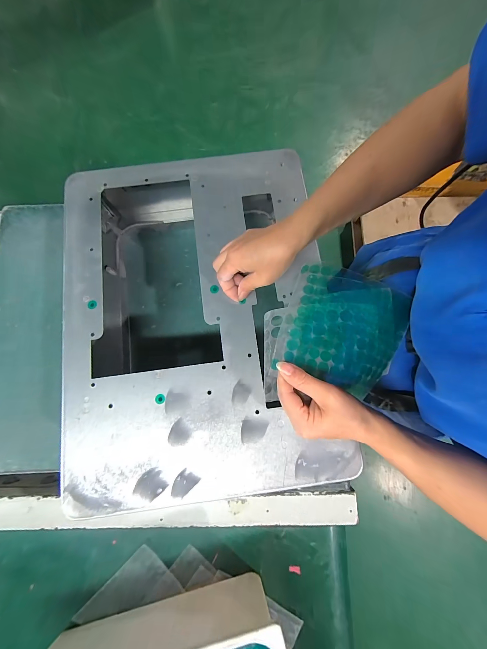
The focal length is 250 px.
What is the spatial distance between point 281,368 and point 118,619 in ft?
1.46

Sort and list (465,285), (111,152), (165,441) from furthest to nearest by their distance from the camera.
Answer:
(111,152), (165,441), (465,285)

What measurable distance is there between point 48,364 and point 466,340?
1.951ft

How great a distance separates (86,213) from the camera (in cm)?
35.5

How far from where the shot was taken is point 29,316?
470 millimetres

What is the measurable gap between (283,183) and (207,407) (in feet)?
1.08

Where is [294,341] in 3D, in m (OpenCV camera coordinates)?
(0.055, 0.018, 0.275)

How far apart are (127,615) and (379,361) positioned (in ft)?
1.64

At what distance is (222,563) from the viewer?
1.277 feet

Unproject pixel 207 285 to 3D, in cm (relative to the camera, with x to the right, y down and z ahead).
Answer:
(-4.8, -5.1, 33.5)

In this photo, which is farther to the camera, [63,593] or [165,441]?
[63,593]

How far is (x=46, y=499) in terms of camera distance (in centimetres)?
39.8

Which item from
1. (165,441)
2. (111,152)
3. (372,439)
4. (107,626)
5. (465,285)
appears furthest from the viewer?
(111,152)

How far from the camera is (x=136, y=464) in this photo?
29.1 centimetres

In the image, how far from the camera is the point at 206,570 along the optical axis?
1.262ft

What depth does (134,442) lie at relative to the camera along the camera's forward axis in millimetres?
297

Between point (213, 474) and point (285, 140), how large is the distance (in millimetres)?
1809

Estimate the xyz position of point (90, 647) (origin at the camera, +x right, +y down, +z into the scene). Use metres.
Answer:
(-0.190, 0.402, 0.313)

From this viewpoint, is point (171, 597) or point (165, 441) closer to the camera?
point (165, 441)

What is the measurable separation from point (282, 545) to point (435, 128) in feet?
1.81

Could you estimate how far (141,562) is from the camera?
38.3cm

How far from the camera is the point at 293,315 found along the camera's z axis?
11.81 inches

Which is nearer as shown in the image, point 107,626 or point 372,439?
point 372,439
